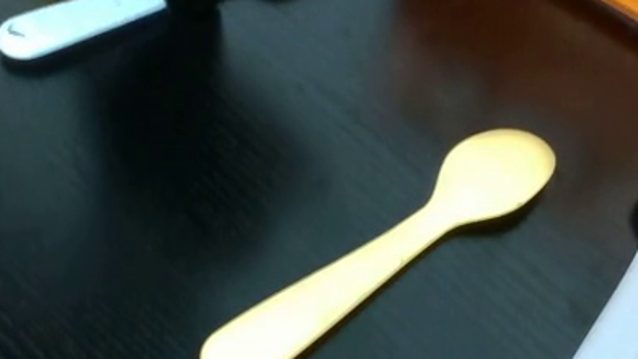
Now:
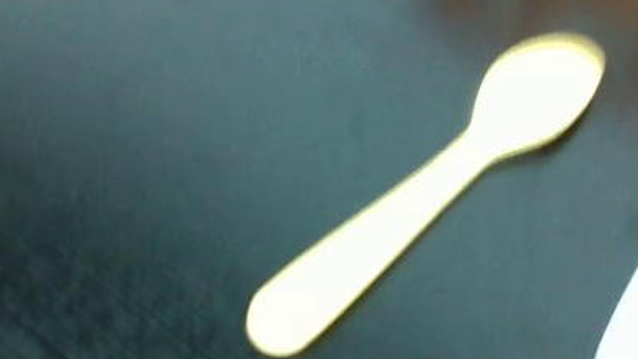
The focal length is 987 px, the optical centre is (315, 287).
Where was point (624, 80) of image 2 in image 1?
[577, 176]
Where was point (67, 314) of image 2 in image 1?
[9, 335]
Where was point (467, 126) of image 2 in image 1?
[427, 200]
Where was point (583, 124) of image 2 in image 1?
[537, 212]
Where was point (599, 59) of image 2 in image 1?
[555, 154]
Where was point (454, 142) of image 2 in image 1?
[414, 213]
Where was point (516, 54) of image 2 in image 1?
[479, 139]
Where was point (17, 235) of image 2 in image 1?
out of view
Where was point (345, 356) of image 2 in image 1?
out of view
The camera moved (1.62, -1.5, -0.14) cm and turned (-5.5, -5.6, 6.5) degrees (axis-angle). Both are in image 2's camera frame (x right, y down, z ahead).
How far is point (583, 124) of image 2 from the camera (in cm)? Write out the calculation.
In image 1: (537, 212)
Lens distortion: small
With the camera's turn undone = (537, 212) rotated by (5.5, 5.6, -6.5) degrees = (629, 81)
Parallax in x = 629 - 583 = 46 px
Pixels from centre = 629 - 315 = 314 px
Depth = (focal length * move right - pixels from centre * move ahead) / parallax = (987 * 1.62 - 314 * (-0.14)) / 46 = (1598.94 - (-43.96)) / 46 = 1642.9 / 46 = 35.7 cm
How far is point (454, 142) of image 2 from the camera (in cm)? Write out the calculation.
In image 1: (414, 213)
Lens distortion: small
With the camera's turn undone = (414, 213) rotated by (5.5, 5.6, -6.5) degrees = (500, 98)
Parallax in x = 500 - 454 = 46 px
Pixels from centre = 500 - 315 = 185 px
Depth = (focal length * move right - pixels from centre * move ahead) / parallax = (987 * 1.62 - 185 * (-0.14)) / 46 = (1598.94 - (-25.9)) / 46 = 1624.84 / 46 = 35.3 cm
